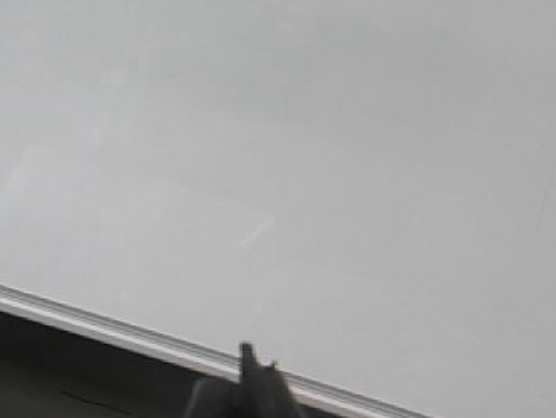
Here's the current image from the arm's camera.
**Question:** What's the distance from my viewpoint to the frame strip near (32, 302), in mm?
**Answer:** 506 millimeters.

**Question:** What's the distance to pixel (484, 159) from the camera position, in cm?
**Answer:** 42.1 centimeters.

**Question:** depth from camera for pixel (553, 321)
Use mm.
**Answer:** 452 millimeters.

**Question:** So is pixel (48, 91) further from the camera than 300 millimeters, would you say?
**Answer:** Yes.

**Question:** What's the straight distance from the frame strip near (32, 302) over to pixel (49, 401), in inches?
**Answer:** 29.6 inches.

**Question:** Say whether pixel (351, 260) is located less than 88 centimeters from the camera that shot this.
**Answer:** Yes.

